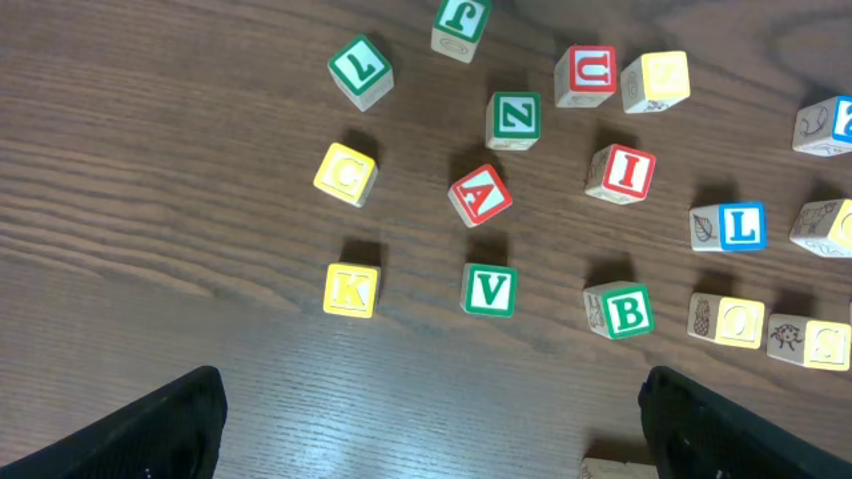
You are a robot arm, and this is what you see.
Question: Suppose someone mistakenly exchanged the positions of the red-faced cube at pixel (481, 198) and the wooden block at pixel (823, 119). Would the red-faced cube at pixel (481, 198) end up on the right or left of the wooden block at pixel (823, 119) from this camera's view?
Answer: right

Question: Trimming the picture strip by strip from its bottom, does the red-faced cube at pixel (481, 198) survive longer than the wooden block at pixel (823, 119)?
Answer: no

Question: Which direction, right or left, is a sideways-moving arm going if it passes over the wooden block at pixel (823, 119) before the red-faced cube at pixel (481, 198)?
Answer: left

